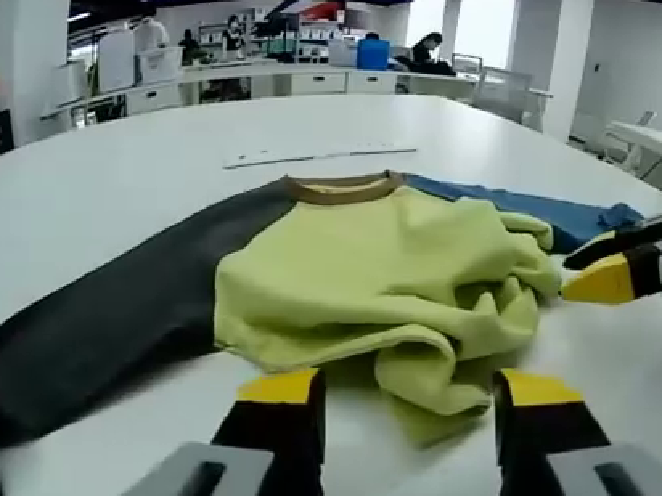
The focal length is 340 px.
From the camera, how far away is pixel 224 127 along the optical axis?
2.003ft

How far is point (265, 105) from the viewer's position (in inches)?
31.65

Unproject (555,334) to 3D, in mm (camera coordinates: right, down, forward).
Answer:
(138, 58, 175)

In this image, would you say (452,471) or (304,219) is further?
(304,219)

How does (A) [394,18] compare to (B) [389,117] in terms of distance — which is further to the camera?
(A) [394,18]

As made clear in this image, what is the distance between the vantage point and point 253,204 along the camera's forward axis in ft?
1.017

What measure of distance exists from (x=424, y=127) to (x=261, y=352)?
58.6 cm

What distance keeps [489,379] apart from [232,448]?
0.456ft

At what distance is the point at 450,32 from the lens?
5.350 m

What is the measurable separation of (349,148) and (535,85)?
437.7 centimetres

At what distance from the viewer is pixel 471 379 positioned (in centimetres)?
15.8

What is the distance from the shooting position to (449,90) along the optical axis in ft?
9.042

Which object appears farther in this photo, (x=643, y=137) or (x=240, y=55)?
(x=240, y=55)

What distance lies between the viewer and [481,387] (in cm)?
15.3

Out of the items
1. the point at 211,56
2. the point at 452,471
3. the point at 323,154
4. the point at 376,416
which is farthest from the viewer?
the point at 211,56

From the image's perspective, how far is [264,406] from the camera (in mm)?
90

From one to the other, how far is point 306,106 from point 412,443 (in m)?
0.777

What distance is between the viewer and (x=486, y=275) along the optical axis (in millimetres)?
169

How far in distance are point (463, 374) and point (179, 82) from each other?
7.547ft

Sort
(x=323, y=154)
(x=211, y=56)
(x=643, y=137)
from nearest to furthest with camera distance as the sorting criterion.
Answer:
(x=323, y=154)
(x=643, y=137)
(x=211, y=56)

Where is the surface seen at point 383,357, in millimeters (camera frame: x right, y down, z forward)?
(21, 47, 140)

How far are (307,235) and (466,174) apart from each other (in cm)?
25.7

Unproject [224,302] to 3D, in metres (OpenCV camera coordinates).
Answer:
(-0.067, 0.033, 0.201)
